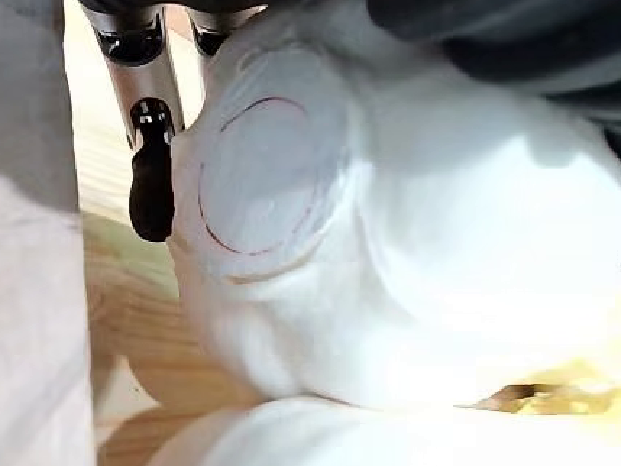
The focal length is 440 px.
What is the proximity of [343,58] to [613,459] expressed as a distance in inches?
5.32

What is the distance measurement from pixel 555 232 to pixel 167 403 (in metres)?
0.127

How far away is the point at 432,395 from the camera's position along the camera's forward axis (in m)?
0.074

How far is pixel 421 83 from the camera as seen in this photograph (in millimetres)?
65

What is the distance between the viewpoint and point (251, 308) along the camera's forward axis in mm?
75

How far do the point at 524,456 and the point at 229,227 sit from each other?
7.9cm

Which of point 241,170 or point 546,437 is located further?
point 546,437

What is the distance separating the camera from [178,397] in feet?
0.479

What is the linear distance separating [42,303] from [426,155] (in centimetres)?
7.3

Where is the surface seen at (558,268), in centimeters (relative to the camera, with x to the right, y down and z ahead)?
(3.7, 0.5, 6.8)

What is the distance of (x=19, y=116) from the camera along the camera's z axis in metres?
0.095

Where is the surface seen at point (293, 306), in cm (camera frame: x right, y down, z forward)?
(-0.3, 1.2, 7.2)

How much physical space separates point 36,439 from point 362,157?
0.230 feet

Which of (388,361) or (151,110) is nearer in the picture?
(388,361)

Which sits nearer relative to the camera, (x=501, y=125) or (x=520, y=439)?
(x=501, y=125)

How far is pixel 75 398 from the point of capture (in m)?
0.074

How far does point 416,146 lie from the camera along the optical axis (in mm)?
64

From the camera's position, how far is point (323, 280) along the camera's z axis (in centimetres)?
7.0

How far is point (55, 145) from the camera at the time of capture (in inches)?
3.81

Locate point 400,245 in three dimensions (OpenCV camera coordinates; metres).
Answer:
(0.013, 0.002, 0.066)
